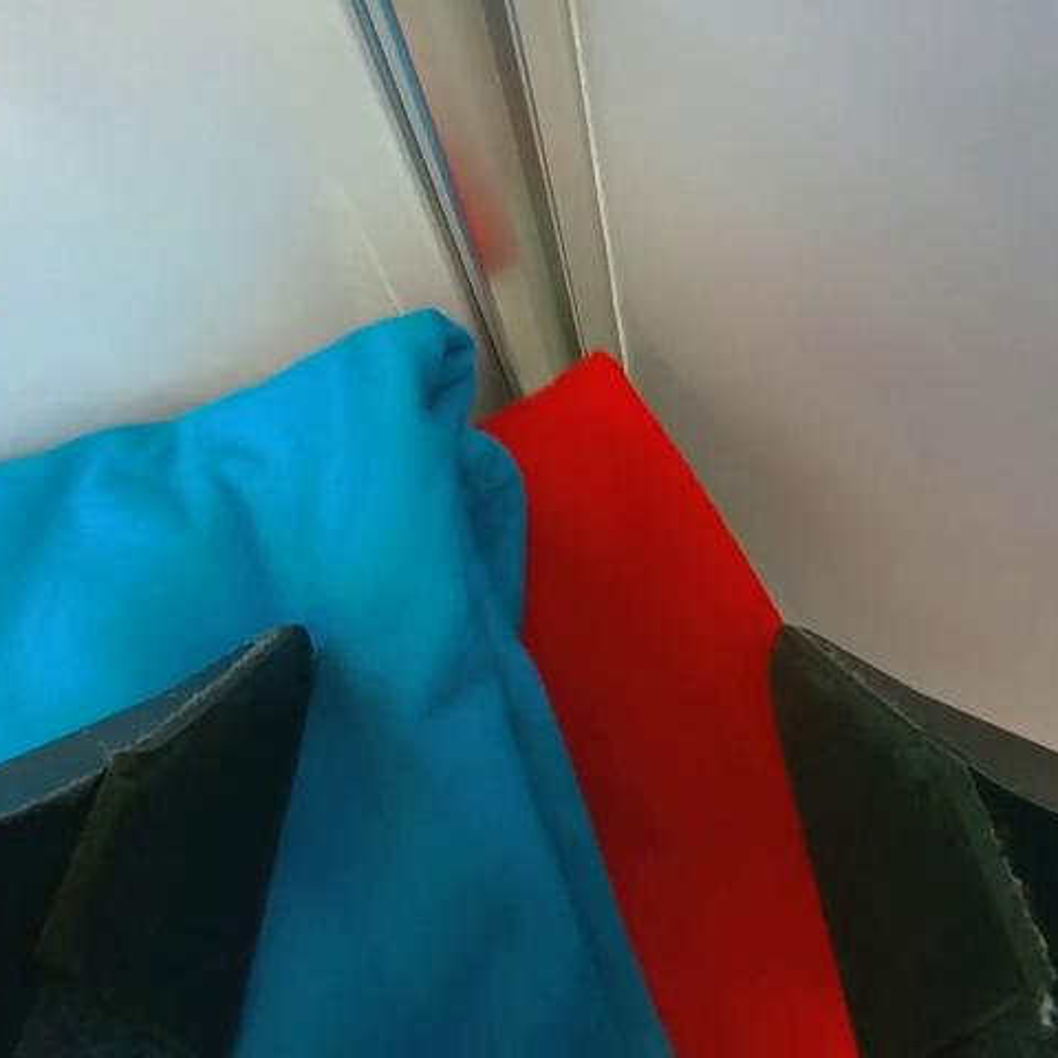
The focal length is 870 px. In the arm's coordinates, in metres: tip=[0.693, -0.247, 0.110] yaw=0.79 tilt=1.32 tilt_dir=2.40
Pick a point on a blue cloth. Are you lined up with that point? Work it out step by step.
Blue cloth: at (36, 594)
Spot straight below the gripper: (536, 650)
Offset right in the image ≈ -0.084 m
Offset up in the image ≈ 0.010 m
Image right, in the arm's axes = (cos(yaw), sin(yaw)) = (cos(0.79), sin(0.79)) = (0.704, 0.710)
Image up, in the arm's axes = (-sin(yaw), cos(yaw)) = (-0.710, 0.704)
Move = offset right × image right + offset up × image up = -0.084 × (0.704, 0.710) + 0.010 × (-0.710, 0.704) = (-0.066, -0.053) m
Target = tip + move = (0.693, -0.247) + (-0.066, -0.053) = (0.627, -0.300) m
Distance to move = √((-0.066)² + (-0.053)²) = 0.085 m
Lined up (within 0.02 m)? 0.085 ≥ 0.02, so no
